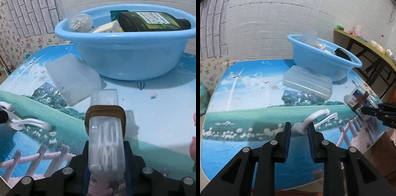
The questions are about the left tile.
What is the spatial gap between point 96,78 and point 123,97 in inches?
1.86

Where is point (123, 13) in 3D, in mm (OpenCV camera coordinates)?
(32, -117, 159)

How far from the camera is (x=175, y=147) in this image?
0.126 metres

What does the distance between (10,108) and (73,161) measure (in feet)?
0.567

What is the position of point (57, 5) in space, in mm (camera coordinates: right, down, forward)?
(-275, -602, 714)

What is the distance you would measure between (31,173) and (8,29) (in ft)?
4.643

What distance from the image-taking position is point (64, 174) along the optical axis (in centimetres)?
7.1

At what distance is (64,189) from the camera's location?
0.198 feet

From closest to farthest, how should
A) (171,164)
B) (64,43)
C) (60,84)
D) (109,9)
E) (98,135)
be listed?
(98,135) < (171,164) < (60,84) < (109,9) < (64,43)

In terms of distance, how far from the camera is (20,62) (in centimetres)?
133.3

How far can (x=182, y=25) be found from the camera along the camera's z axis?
0.507 ft

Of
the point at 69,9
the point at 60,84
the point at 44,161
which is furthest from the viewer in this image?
the point at 69,9

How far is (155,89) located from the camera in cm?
19.5

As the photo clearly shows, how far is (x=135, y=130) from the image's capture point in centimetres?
15.4

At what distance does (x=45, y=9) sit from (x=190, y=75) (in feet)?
3.161

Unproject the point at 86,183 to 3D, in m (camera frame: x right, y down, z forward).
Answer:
(-0.008, 0.053, 0.073)

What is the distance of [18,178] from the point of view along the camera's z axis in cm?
13.1

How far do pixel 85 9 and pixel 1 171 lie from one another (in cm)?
83.0

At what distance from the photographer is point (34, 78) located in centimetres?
28.7

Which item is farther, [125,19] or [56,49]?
[56,49]

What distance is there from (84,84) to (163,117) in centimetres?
11.5

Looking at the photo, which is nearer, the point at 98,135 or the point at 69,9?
the point at 98,135

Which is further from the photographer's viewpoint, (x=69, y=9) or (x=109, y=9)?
(x=69, y=9)
